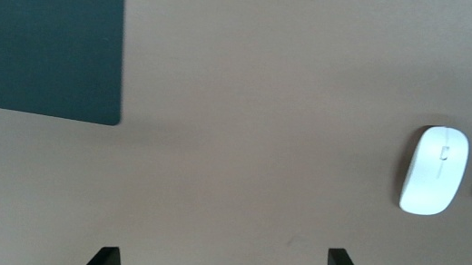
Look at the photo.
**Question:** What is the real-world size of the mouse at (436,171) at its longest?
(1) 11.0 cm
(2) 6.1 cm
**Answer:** 1

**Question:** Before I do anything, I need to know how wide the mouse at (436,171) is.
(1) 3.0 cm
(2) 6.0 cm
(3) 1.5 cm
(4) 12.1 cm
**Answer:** 2

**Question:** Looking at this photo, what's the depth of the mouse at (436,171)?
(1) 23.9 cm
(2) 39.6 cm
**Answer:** 2

